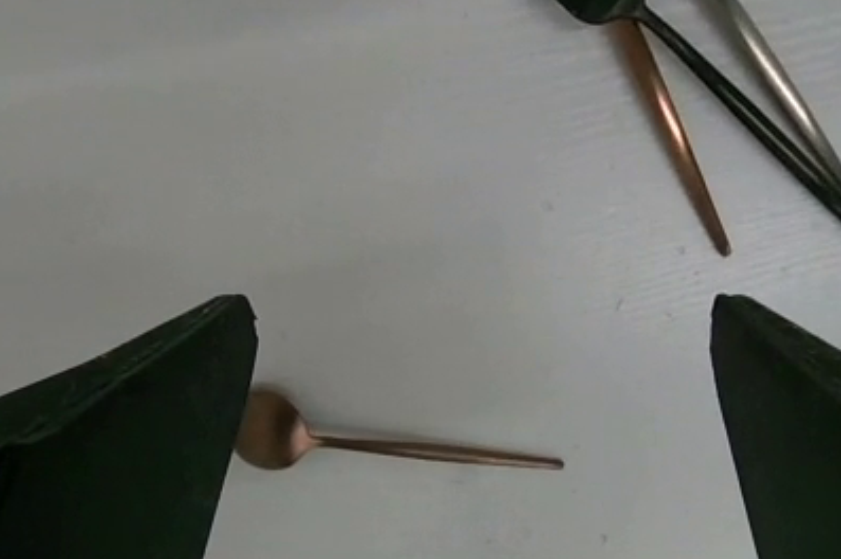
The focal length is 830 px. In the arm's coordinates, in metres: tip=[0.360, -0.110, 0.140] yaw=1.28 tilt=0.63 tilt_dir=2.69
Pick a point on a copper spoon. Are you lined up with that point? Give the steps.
Copper spoon: pixel (397, 445)
Going straight down, the gripper lands at: (445, 171)
Error right in the image ~ -0.020 m
Error up in the image ~ -0.101 m
Image right, in the arm's axes = (cos(yaw), sin(yaw)) = (cos(1.28), sin(1.28)) = (0.287, 0.958)
Image up, in the arm's axes = (-sin(yaw), cos(yaw)) = (-0.958, 0.287)
Move = error right * image right + error up * image up = -0.020 * (0.287, 0.958) + (-0.101) * (-0.958, 0.287) = (0.091, -0.048) m
Target = tip + move = (0.360, -0.110) + (0.091, -0.048) = (0.451, -0.158) m
Length of the move = sqrt(0.091**2 + (-0.048)**2) = 0.103 m
Lined up (within 0.02 m)? 0.103 >= 0.02, so no
